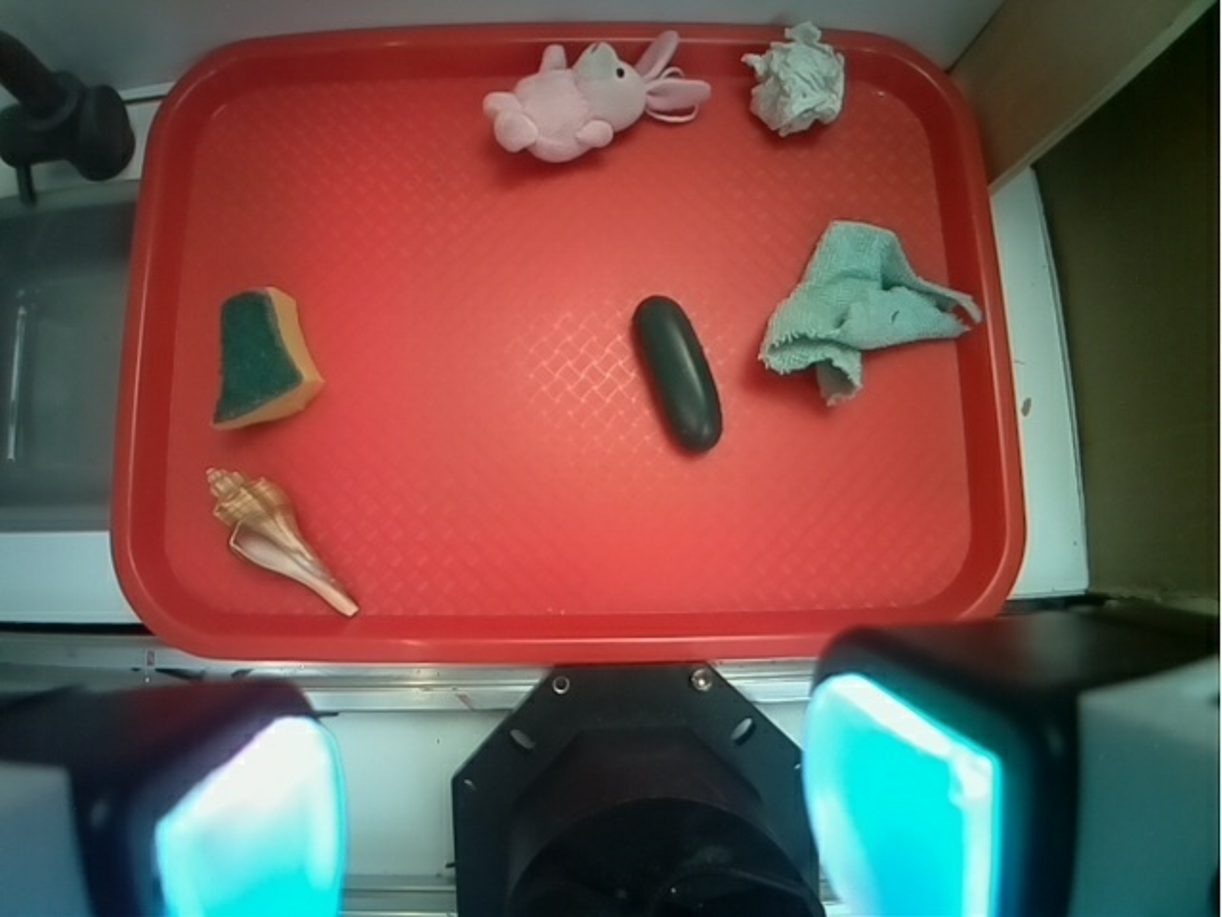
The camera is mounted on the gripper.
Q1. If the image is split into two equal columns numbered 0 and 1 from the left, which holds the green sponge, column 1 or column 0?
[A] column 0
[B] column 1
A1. A

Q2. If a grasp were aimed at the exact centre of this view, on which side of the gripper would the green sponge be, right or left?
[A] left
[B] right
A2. A

